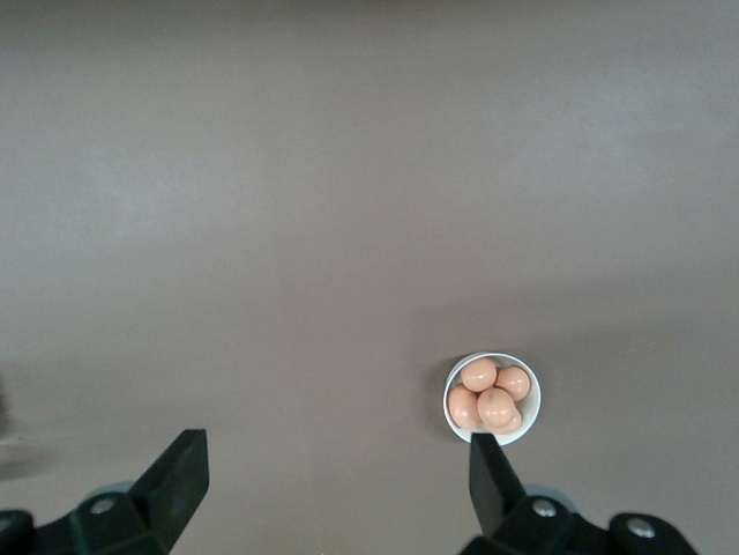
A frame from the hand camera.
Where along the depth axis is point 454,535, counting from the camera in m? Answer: 0.603 m.
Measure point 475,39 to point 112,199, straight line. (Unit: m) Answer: 0.476 m.
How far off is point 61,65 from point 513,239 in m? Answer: 0.578 m.
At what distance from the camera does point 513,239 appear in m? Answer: 0.555 m.
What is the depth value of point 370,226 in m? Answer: 0.550 m.
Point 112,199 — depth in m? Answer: 0.541 m.
